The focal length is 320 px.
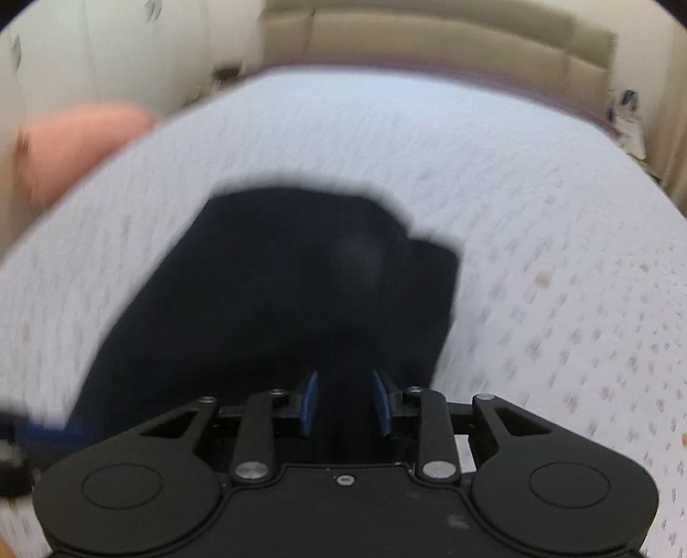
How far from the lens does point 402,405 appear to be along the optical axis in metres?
0.10

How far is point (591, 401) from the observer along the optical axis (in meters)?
0.23

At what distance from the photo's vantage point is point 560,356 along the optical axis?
26.3cm

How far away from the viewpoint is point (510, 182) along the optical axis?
49.5 centimetres

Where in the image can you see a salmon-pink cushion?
(72,149)

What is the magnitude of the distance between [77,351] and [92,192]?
500mm

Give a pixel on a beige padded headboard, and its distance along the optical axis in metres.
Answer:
(429,39), 1.153 metres

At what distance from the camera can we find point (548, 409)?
0.23m

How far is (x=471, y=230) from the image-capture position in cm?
39.5

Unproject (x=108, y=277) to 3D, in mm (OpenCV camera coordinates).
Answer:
(-328, -31, 347)

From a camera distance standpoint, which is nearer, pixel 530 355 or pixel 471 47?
pixel 530 355

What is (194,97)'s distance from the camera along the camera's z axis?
147.4 cm

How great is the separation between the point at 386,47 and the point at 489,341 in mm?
1595

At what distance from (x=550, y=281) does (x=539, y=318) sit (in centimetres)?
6.9

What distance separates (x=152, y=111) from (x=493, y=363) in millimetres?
1954

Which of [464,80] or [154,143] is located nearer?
[154,143]

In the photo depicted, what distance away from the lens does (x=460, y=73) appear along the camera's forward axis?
48.65 inches

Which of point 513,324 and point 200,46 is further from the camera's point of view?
point 200,46

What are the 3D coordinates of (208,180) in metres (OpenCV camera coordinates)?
(-0.250, -0.211, 0.502)
